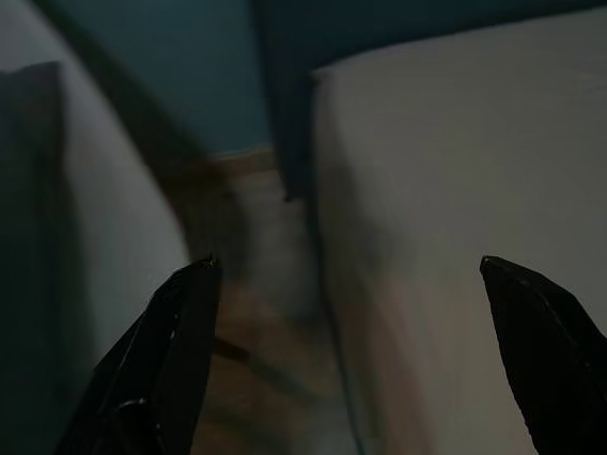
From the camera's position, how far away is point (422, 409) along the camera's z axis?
29.8 cm

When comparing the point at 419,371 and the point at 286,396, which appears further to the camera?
the point at 286,396

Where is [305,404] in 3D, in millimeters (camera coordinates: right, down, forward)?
(3, 320, 796)

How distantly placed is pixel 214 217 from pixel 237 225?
2.11 inches

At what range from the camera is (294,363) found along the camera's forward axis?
2.654 feet

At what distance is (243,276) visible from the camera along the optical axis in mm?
850

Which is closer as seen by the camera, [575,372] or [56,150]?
[575,372]

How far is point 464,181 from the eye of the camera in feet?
1.220

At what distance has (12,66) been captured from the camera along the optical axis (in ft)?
1.398

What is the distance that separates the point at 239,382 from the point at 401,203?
0.570m

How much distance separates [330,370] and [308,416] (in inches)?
3.52

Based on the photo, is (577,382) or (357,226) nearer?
(577,382)

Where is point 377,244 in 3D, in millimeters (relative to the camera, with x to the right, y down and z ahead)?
(62, 14, 358)

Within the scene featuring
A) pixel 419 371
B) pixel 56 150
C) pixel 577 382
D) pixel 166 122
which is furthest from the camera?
pixel 166 122

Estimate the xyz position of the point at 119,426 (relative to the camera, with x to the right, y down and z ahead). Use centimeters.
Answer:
(-2.7, 3.0, 6.6)

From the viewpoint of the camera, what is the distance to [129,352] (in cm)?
7.6

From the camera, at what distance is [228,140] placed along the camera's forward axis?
2.703ft

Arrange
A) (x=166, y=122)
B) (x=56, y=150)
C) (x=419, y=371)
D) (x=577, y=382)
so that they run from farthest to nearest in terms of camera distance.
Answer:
(x=166, y=122)
(x=56, y=150)
(x=419, y=371)
(x=577, y=382)

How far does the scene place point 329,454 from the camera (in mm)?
777

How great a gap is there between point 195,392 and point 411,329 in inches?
10.23

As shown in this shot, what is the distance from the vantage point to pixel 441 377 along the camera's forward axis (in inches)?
11.92

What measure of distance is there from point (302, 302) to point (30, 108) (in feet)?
1.808

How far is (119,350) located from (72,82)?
44.5 cm
